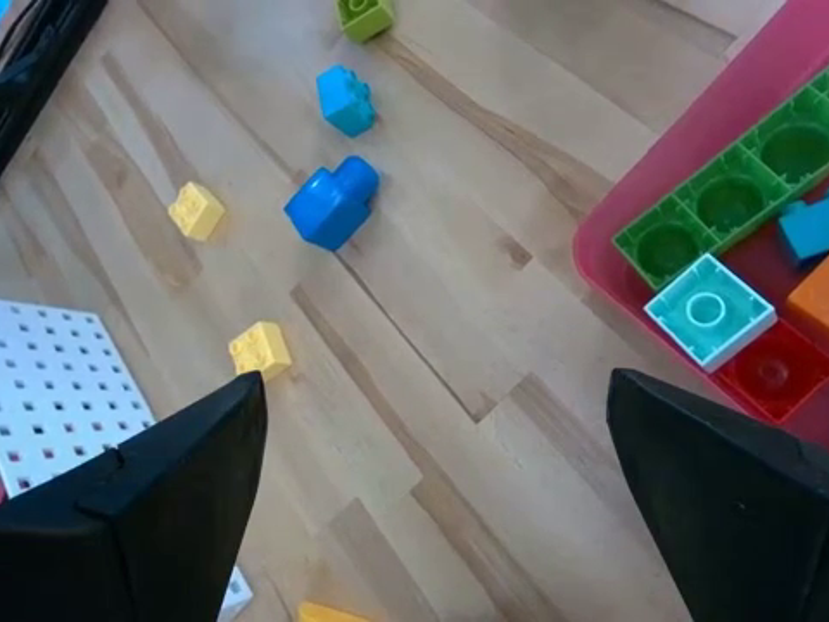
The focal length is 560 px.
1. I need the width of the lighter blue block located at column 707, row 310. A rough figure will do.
3 cm
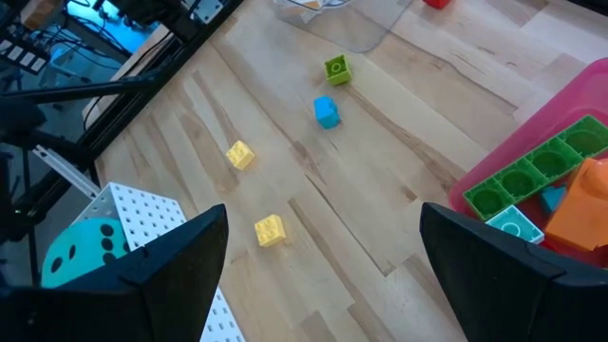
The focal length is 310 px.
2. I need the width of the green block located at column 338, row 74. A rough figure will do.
3 cm
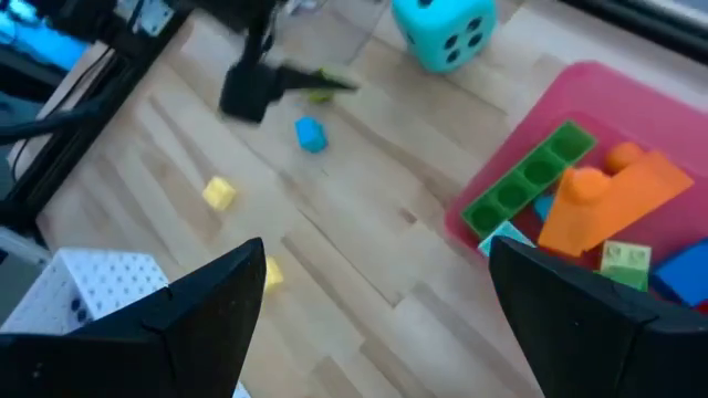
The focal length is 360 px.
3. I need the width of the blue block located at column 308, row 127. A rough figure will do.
3 cm
